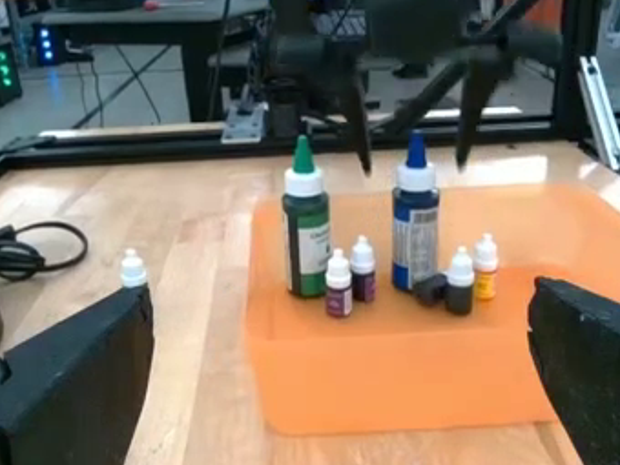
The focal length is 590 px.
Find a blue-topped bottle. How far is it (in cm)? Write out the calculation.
Pixel: (416, 196)
Edge pixels: (415, 132), (415, 281)
Size in the image = 281 - 132 = 149 px
Real size ≈ 10.7 cm
Distance from the camera = focal length · real size / size in the image = 590 · 10.7 / 149 = 42.4 cm
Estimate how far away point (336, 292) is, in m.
0.407
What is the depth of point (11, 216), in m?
0.607
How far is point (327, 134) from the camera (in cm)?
74.7
